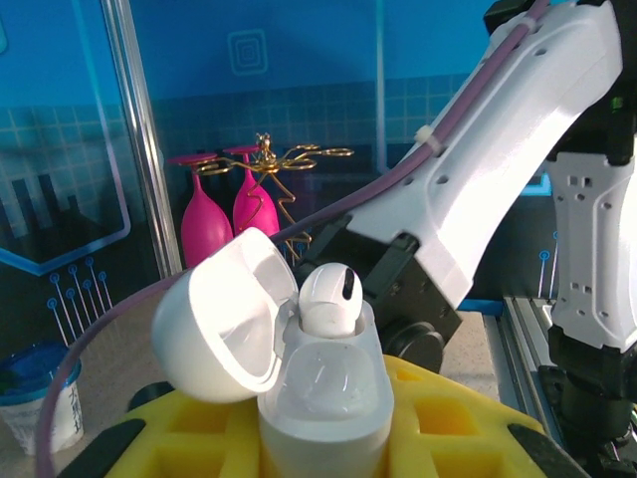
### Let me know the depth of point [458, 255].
184 mm

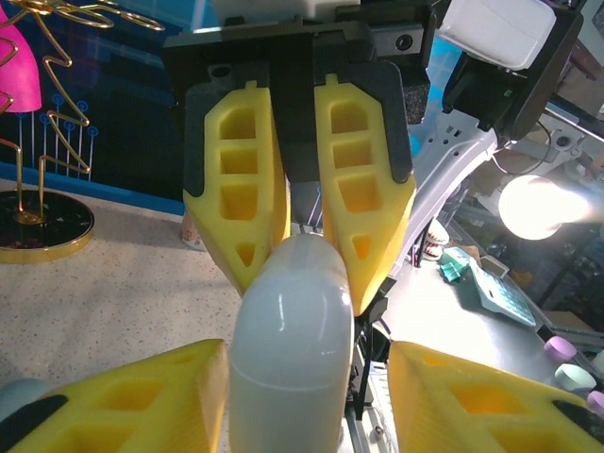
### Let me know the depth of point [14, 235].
462 mm

